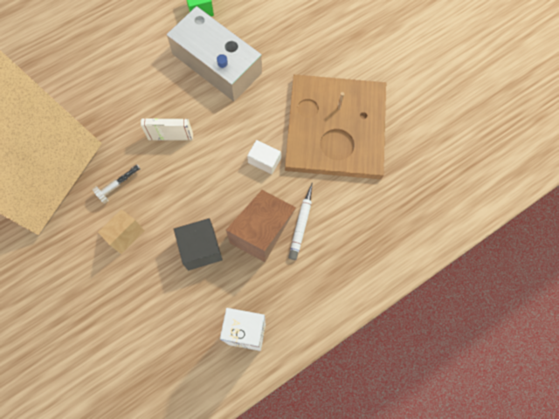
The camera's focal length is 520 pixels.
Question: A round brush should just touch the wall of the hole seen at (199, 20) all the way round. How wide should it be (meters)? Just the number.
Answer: 0.014

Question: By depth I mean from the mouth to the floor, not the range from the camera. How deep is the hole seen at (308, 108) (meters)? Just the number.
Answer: 0.003

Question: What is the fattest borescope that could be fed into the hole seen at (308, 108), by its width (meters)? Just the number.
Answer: 0.028

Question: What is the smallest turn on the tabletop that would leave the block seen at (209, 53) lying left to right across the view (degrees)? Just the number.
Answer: 40

